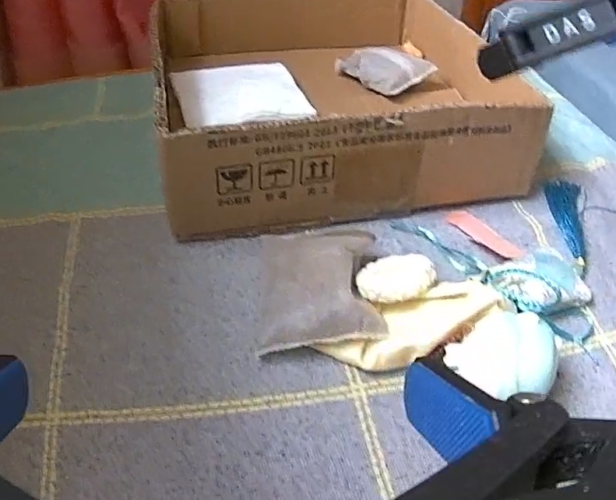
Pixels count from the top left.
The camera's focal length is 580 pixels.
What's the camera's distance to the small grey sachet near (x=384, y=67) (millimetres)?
About 457 millimetres
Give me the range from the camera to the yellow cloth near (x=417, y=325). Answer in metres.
About 0.280 metres
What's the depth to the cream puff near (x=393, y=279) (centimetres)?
About 28.8 centimetres
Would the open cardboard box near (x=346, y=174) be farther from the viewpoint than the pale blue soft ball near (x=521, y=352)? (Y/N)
Y
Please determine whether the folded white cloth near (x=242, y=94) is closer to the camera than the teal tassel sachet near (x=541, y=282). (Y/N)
N
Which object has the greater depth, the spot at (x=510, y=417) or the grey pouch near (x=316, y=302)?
The grey pouch near (x=316, y=302)
